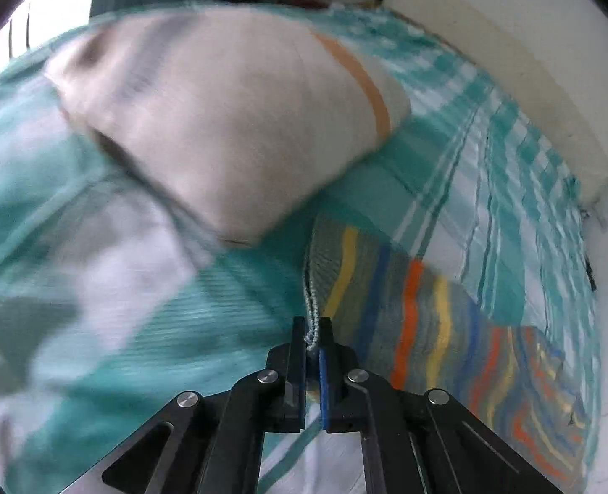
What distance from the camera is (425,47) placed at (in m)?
0.785

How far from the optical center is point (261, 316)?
0.122 m

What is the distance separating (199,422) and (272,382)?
0.083ft

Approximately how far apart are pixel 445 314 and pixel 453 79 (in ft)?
3.743

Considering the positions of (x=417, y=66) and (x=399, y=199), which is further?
(x=417, y=66)

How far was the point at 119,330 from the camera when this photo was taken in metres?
0.098

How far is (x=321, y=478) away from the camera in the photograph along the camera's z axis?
9.0 centimetres

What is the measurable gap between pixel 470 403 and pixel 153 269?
213 millimetres

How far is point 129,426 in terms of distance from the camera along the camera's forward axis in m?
0.075

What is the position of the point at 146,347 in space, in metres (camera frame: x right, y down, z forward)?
(-0.075, 0.047, 0.099)

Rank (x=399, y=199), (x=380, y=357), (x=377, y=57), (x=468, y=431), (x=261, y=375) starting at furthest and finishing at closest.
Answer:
(x=377, y=57) → (x=399, y=199) → (x=380, y=357) → (x=261, y=375) → (x=468, y=431)

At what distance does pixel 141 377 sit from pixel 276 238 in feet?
0.350

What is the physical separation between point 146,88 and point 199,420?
168 mm

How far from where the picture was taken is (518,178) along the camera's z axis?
2.058ft

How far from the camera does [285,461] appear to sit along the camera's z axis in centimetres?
9.3

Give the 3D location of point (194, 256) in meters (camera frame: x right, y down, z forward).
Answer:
(-0.058, 0.005, 0.128)

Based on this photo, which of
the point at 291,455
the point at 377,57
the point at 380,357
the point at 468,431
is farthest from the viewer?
the point at 377,57

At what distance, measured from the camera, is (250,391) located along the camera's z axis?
2.51 inches

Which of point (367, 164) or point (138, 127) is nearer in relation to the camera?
point (138, 127)

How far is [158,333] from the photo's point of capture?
104 mm

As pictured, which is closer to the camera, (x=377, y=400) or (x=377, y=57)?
(x=377, y=400)

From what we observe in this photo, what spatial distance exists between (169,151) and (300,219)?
0.089 meters

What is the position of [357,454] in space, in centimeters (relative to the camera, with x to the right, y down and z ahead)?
(2.8, 11.0, 10.2)
